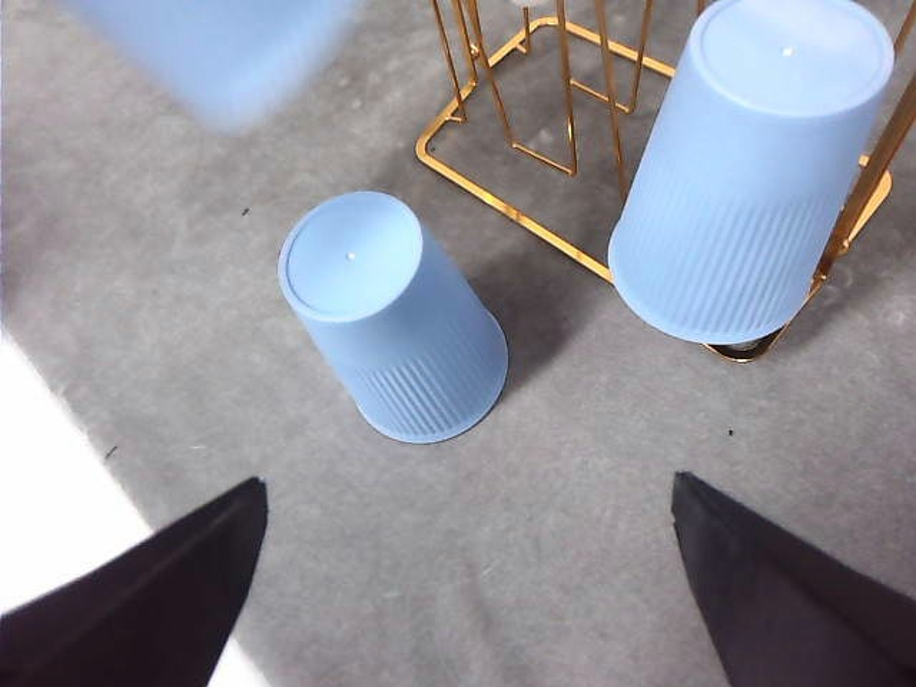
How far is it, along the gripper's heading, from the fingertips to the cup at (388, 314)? About 11.1 cm.
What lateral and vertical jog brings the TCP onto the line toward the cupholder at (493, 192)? 1.3 cm to the right; 1.9 cm up.
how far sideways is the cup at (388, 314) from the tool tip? 2.9 cm to the left.
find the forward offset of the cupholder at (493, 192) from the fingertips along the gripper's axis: About 26.6 cm.
